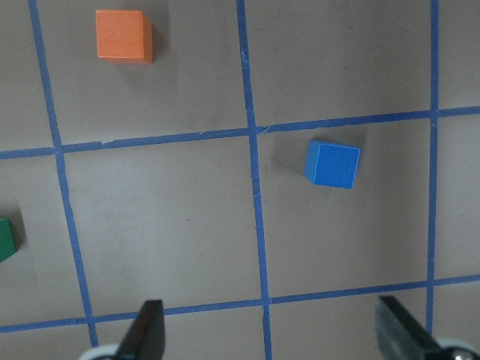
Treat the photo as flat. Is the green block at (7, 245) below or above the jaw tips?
Above.

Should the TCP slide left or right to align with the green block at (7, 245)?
Left.

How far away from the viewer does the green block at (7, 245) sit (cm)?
Approx. 44.4cm.

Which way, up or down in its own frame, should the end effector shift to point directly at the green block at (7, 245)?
Down.

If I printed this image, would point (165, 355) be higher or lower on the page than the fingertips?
Lower.

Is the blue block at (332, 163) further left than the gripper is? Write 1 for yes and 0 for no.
0

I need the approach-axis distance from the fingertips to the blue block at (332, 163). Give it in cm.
Approx. 25.5cm.

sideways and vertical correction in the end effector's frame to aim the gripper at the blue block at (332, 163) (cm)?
Right by 9.4cm; up by 5.0cm.

